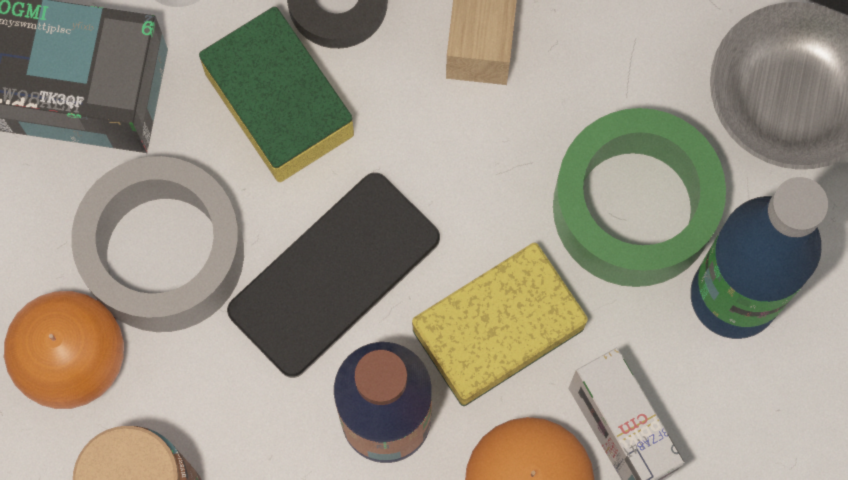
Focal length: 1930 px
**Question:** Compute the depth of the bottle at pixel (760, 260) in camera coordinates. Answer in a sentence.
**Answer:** The scene depth at the bottle at pixel (760, 260) is 1.12 m.

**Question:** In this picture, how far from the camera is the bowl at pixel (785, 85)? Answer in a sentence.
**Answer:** The z-distance from the camera to the bowl at pixel (785, 85) is 1.32 m.

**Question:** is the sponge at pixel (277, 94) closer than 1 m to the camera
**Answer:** nope

